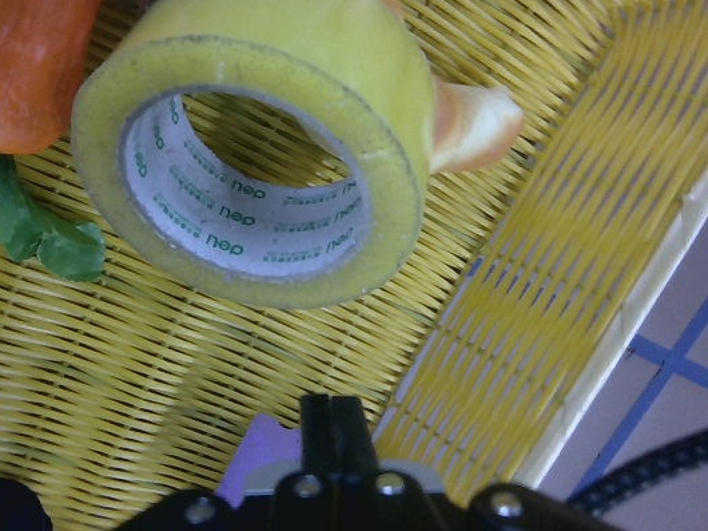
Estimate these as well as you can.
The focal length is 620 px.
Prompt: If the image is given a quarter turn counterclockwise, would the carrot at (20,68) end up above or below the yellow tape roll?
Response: below

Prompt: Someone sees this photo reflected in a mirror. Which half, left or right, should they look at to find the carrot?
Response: right

